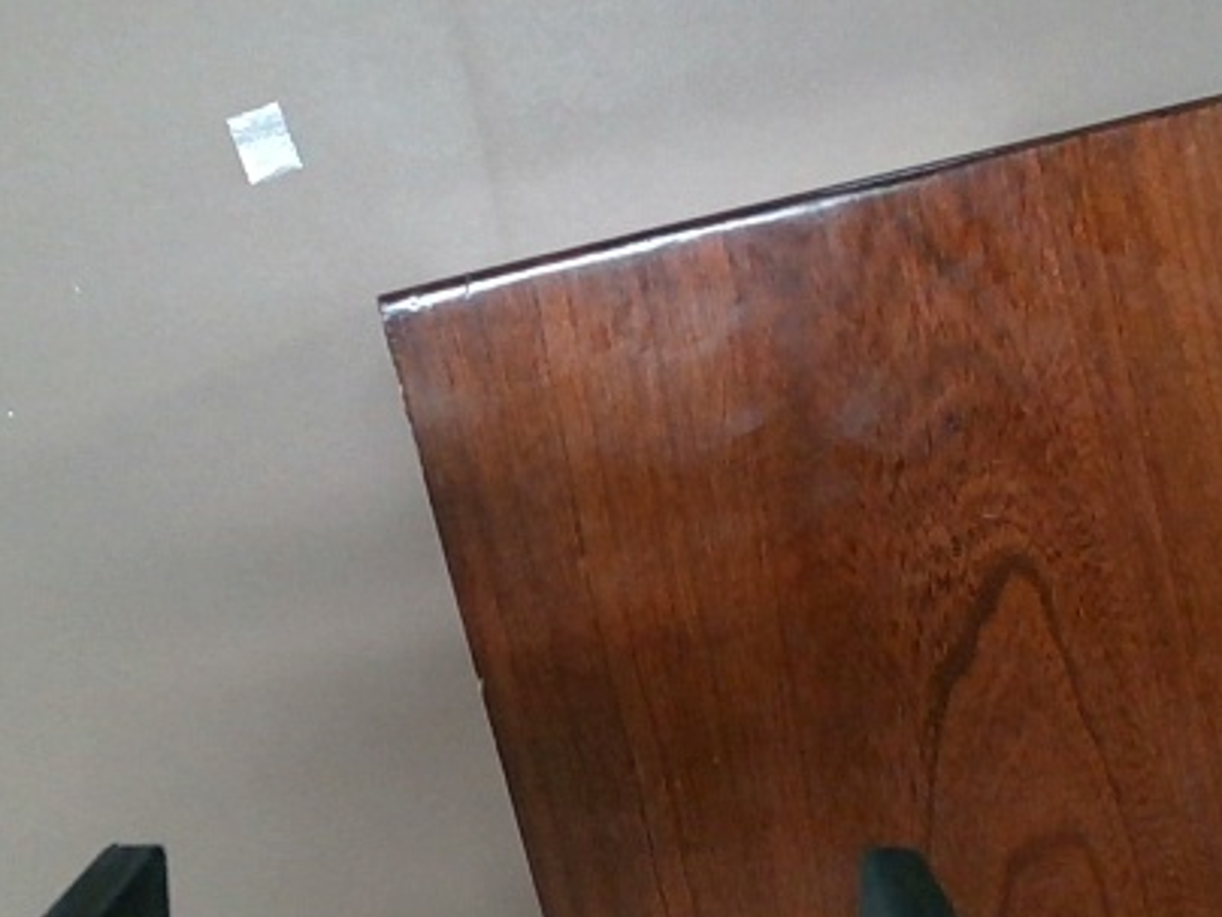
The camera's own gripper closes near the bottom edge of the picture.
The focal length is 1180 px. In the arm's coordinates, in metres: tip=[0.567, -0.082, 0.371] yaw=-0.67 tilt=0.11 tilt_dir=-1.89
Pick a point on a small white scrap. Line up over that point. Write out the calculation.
Small white scrap: at (261, 134)
Where the gripper would land: (531, 557)
Gap right in the picture ≈ -0.115 m
Gap up in the picture ≈ 0.134 m
Picture right, in the arm's axes = (cos(yaw), sin(yaw)) = (cos(-0.67), sin(-0.67)) = (0.784, -0.621)
Picture up, in the arm's axes = (-sin(yaw), cos(yaw)) = (0.621, 0.784)
Move = gap right × picture right + gap up × picture up = -0.115 × (0.784, -0.621) + 0.134 × (0.621, 0.784) = (-0.007, 0.176) m
New position = tip + move = (0.567, -0.082) + (-0.007, 0.176) = (0.560, 0.094) m
Distance to move = √((-0.007)² + 0.176²) = 0.176 m
Lined up before the move (within 0.02 m)? 0.176 ≥ 0.02, so no
